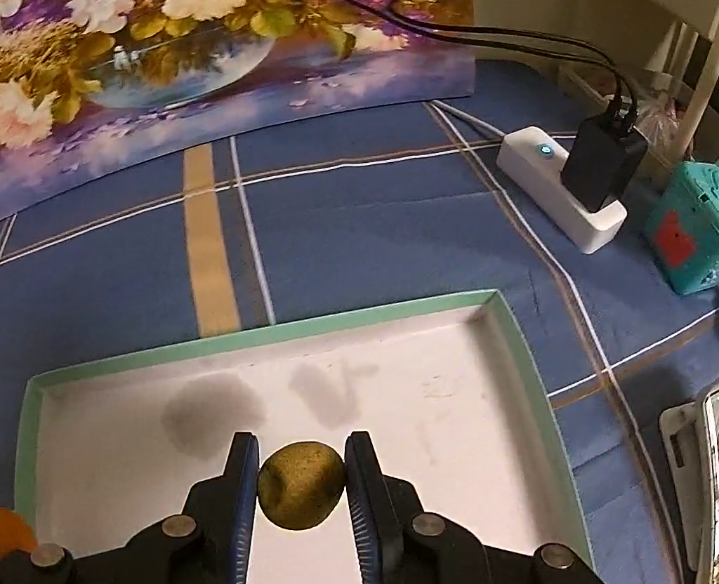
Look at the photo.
<question>please estimate depth for the small brownish-green round fruit near column 300, row 483
Report lengths in centimeters. Round it.</question>
<answer>10 centimetres.</answer>
<question>Give an estimate of the distance between the small brownish-green round fruit near column 300, row 483 and pixel column 397, row 344. Report lengths in centimeters. Round it.</question>
<answer>16 centimetres.</answer>
<question>Which of pixel column 373, row 162 or pixel column 582, row 438 is the shorter distance from the camera?</question>
<answer>Pixel column 582, row 438.</answer>
<question>Which is farther out, pixel column 60, row 251 or pixel column 397, row 344?</question>
<answer>Pixel column 60, row 251.</answer>
